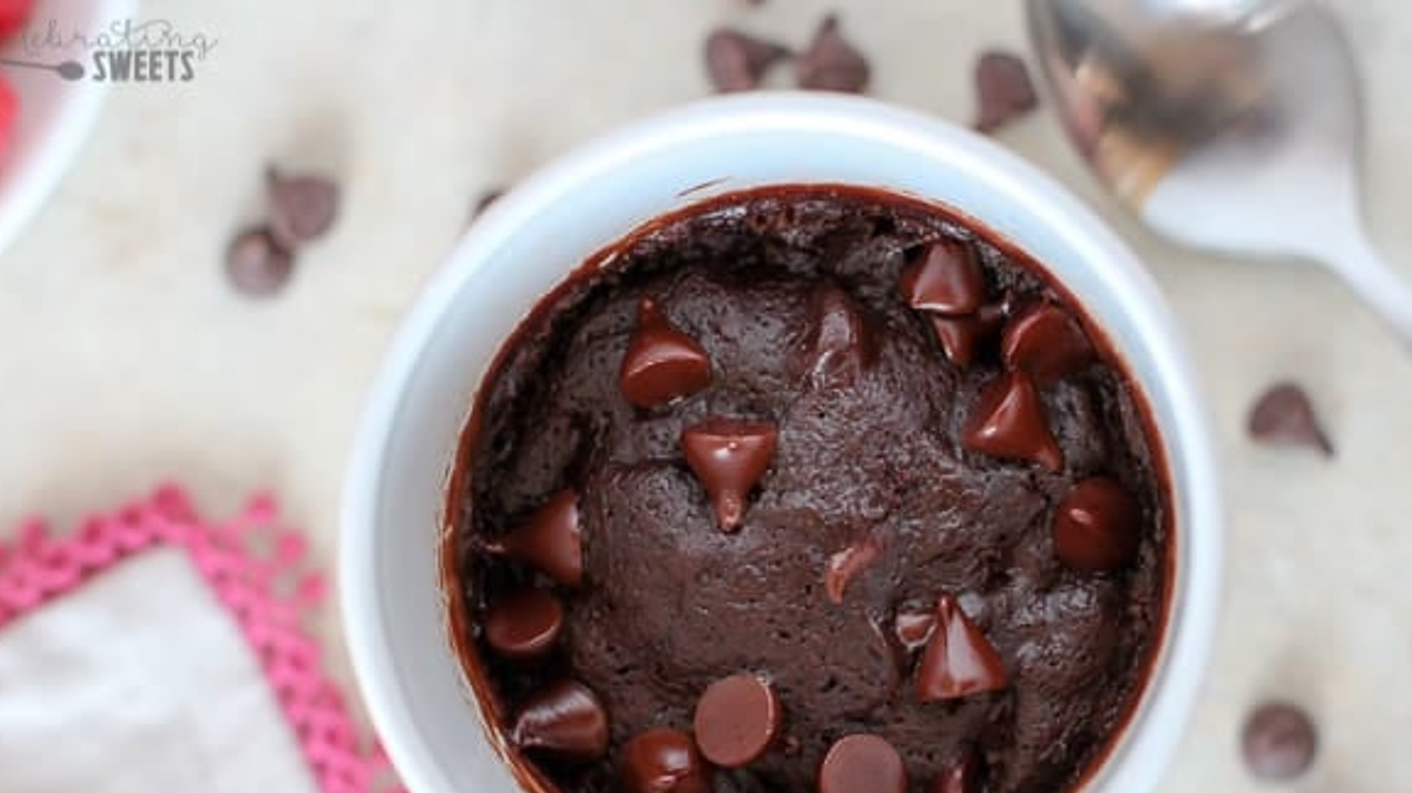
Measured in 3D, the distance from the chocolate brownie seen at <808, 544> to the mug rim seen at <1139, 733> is 0.04 m.
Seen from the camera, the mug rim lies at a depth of 0.28 m.
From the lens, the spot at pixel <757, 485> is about 0.29 m away.
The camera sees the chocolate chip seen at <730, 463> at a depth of 0.29 m.
